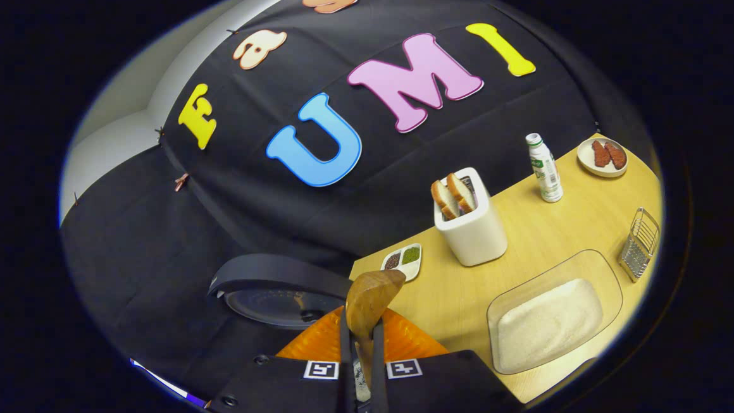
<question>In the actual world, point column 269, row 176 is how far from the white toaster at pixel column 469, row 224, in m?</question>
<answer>I get 0.721 m.</answer>
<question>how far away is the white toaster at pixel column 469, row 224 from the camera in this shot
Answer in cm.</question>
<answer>About 36.1 cm.</answer>
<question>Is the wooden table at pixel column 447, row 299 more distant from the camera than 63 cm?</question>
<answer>nope</answer>
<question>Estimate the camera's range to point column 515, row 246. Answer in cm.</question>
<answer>It's 38.7 cm away.</answer>
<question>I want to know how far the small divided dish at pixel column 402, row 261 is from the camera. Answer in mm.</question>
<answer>The depth is 621 mm.</answer>
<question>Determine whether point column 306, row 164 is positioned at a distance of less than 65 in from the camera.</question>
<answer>yep</answer>
